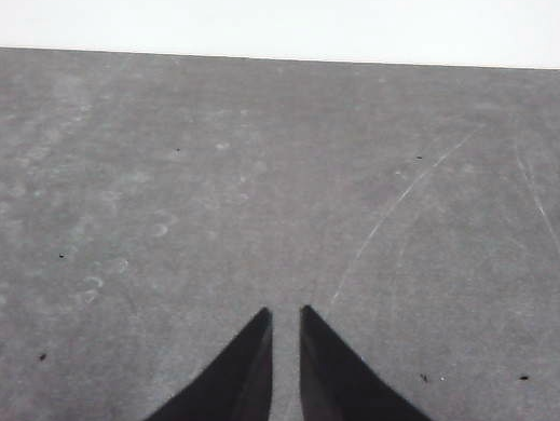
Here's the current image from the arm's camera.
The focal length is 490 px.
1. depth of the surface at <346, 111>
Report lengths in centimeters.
Approx. 53.9 centimeters
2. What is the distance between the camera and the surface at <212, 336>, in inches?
Approx. 10.6 inches
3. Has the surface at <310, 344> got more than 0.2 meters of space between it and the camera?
No
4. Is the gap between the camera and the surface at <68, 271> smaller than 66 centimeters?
Yes
